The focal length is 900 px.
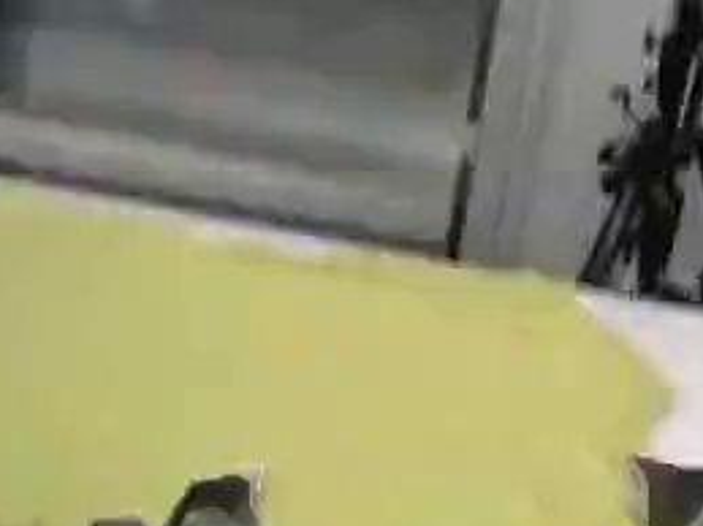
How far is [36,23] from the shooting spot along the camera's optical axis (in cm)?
143.0

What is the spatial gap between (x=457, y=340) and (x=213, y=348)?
11.9cm

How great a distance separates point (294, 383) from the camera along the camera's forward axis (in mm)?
391

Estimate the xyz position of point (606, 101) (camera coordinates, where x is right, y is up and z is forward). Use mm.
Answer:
(462, 291, 1599)

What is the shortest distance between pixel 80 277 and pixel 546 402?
0.24m

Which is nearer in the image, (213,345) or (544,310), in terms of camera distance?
(213,345)

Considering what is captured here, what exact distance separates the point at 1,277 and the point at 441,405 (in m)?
0.23

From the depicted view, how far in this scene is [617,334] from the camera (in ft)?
1.53

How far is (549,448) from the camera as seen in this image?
0.36 meters

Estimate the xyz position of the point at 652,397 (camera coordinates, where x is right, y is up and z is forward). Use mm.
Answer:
(140, -62, 404)

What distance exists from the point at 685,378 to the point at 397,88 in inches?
36.98

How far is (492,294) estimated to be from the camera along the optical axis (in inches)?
19.89

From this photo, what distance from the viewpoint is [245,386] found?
38.5cm

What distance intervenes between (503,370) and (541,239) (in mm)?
1313

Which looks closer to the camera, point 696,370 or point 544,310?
point 696,370

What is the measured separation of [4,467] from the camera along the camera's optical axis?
317 millimetres

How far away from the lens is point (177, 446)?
33.9cm

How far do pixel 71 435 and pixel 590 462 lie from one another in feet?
0.65

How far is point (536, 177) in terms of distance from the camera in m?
1.67

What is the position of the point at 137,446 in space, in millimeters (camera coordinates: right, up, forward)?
(-78, -67, 336)
